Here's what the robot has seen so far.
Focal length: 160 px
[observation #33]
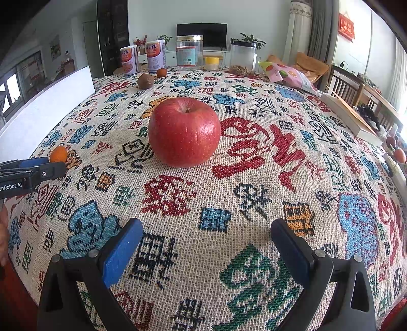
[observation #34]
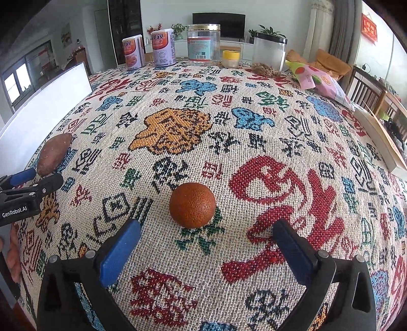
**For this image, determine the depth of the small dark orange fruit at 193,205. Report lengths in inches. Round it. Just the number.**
4

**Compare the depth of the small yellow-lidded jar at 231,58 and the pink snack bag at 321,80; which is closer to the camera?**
pink snack bag

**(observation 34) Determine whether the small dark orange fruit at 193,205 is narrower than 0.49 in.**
no

